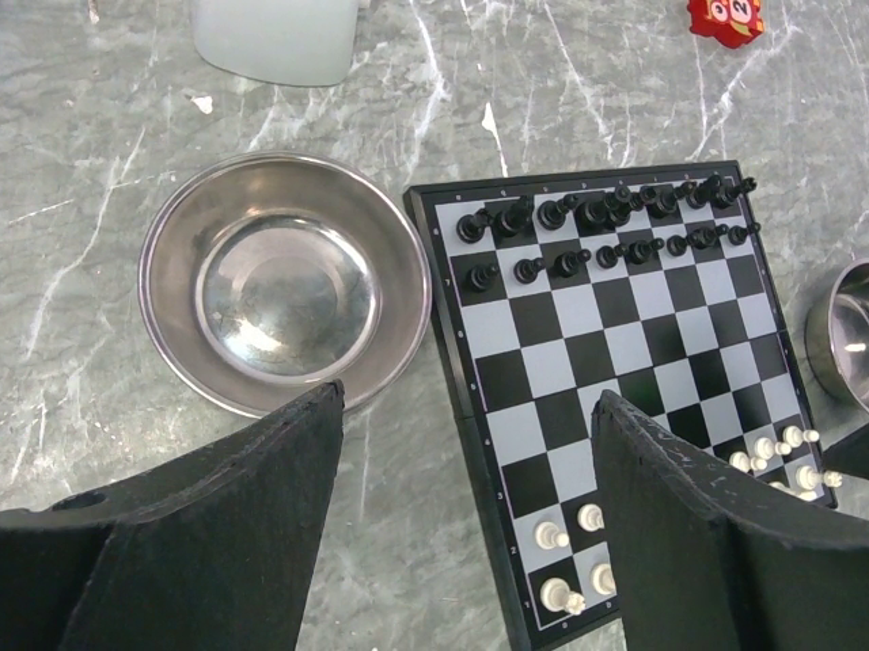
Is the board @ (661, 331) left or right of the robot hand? Right for the board @ (661, 331).
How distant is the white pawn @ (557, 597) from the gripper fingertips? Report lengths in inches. About 9.2 inches from the white pawn @ (557, 597).
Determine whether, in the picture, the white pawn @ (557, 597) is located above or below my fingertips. In the picture, the white pawn @ (557, 597) is below the fingertips.
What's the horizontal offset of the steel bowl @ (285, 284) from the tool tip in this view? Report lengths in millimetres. Approximately 108 millimetres to the left.
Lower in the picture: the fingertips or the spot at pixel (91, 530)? The spot at pixel (91, 530) is lower in the picture.
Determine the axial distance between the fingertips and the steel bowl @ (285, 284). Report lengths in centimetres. Approx. 14.3 centimetres.
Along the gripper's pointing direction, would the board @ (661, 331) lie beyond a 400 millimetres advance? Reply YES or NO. NO
